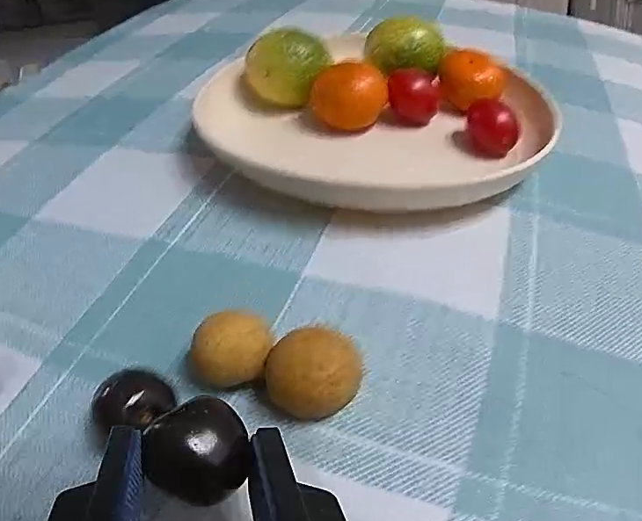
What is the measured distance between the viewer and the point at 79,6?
216.7 cm

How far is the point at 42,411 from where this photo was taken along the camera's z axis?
0.162 m

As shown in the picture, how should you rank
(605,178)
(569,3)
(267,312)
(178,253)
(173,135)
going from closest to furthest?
(267,312), (178,253), (605,178), (173,135), (569,3)

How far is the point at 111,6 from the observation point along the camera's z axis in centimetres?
196.4

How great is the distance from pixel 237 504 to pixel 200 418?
0.137ft

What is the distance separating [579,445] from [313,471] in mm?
86

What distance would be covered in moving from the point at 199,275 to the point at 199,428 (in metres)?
0.108

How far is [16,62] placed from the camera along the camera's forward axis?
200.5cm

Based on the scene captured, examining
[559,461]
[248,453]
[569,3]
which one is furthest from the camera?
[569,3]

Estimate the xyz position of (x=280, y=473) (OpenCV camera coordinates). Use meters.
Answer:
(-0.007, 0.040, 0.098)

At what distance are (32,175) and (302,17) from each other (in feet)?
1.054

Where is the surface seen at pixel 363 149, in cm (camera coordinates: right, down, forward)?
(2.4, -5.7, 27.9)

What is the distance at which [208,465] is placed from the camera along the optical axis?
109 mm

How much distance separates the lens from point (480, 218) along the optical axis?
238 mm

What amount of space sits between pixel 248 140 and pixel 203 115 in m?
0.028

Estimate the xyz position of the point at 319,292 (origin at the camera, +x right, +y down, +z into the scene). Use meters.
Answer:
(0.000, 0.012, 0.204)

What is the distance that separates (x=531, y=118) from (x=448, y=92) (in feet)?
0.167

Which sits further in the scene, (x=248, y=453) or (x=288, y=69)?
(x=288, y=69)

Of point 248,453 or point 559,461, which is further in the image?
point 559,461

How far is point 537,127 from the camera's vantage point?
0.897 feet

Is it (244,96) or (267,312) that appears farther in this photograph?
(244,96)

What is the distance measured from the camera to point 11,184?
286 mm

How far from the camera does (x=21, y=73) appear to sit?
1734 mm
